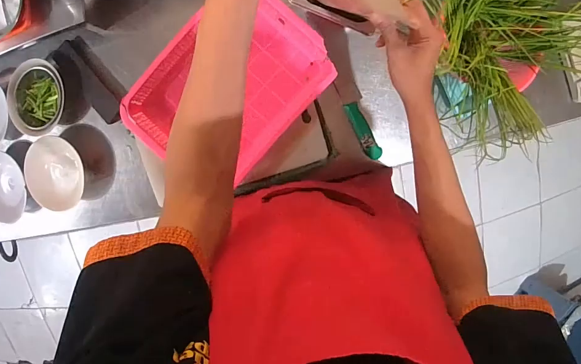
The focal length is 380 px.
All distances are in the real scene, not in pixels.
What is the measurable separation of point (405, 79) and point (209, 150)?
0.257 m

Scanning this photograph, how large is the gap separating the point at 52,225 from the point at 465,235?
0.834 m

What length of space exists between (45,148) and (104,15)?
296mm

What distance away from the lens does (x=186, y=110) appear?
0.391m

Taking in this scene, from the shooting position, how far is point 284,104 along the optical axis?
0.689 meters

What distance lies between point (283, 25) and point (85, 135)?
1.609 ft

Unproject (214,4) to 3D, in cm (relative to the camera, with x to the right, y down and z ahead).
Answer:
(-8.7, -19.6, 38.4)

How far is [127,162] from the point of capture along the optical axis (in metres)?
0.721

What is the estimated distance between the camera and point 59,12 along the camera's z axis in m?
0.620

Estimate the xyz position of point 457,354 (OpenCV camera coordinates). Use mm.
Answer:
(127, 138, 254)

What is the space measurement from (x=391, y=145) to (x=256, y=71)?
30.5 cm

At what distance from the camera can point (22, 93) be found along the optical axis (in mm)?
634

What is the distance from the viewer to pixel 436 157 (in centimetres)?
46.0

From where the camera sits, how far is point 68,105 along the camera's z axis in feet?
2.243

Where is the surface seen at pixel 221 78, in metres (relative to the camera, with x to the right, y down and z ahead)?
(-0.075, -0.109, 0.392)

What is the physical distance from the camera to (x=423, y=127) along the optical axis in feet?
1.517

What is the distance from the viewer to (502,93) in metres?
0.572
